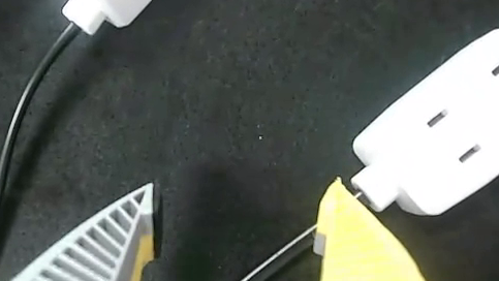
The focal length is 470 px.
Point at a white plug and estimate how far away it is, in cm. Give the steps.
Position in the image: (451, 134)
Endpoints: (415, 87), (489, 181)
Apparent span = √((489 − 415)² + (181 − 87)²) = 120 px
Physical span ≈ 3.1 cm
Depth = focal length × physical span / apparent span = 470 × 3.1 / 120 = 12.1 cm
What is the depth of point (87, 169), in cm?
14.7
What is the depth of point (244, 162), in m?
0.14
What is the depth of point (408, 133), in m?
0.13
